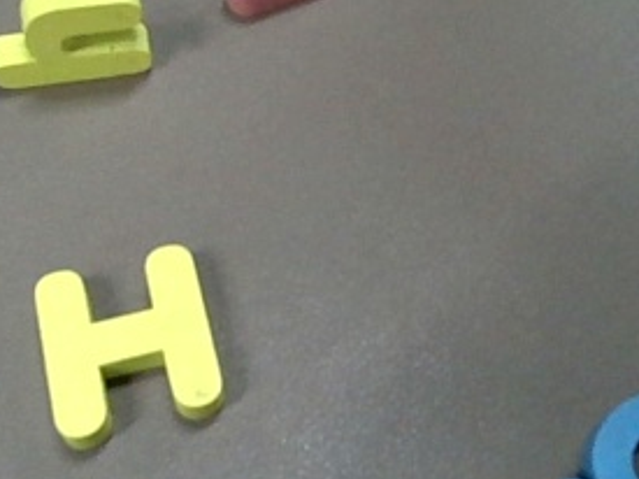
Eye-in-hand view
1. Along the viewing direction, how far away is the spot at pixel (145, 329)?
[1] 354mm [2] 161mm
[2]
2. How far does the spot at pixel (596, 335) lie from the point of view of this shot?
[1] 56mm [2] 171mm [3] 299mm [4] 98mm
[2]
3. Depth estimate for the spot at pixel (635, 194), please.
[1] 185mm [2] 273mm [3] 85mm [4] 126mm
[1]
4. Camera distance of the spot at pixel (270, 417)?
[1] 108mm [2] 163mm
[2]
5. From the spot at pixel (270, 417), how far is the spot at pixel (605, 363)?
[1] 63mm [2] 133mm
[1]
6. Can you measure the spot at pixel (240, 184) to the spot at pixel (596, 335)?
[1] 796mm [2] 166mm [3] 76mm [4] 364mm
[3]
